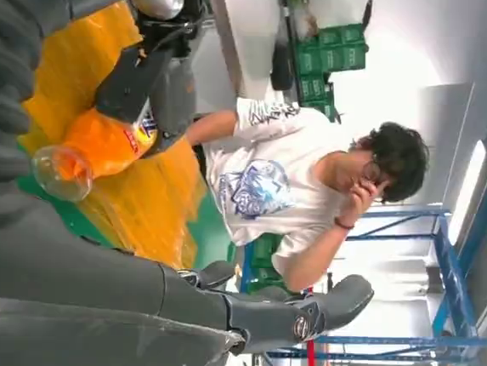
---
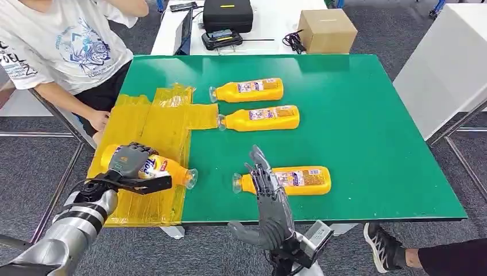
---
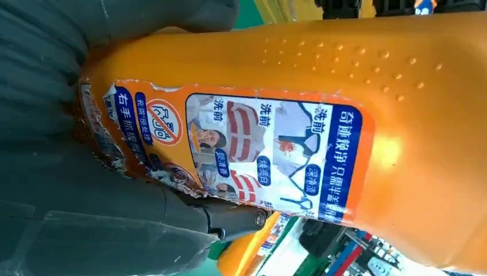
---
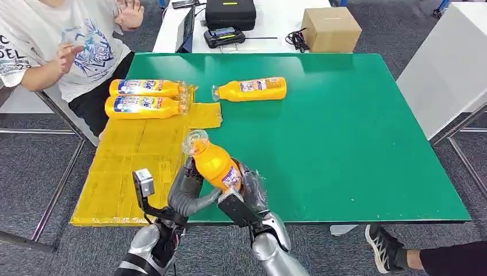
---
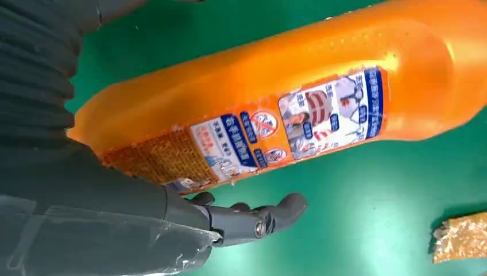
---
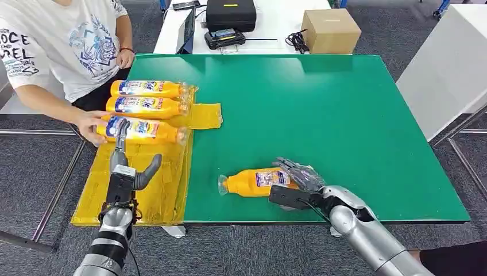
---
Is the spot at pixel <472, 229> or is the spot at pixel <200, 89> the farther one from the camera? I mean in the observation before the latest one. the spot at pixel <472, 229>
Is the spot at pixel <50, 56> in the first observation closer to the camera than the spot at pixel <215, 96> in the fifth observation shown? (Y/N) N
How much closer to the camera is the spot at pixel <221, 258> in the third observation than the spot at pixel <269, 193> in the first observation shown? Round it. 52 centimetres
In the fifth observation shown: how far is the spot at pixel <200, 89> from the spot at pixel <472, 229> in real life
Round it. approximately 33 centimetres
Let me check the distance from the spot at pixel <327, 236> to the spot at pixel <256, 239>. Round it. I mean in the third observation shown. approximately 46 centimetres
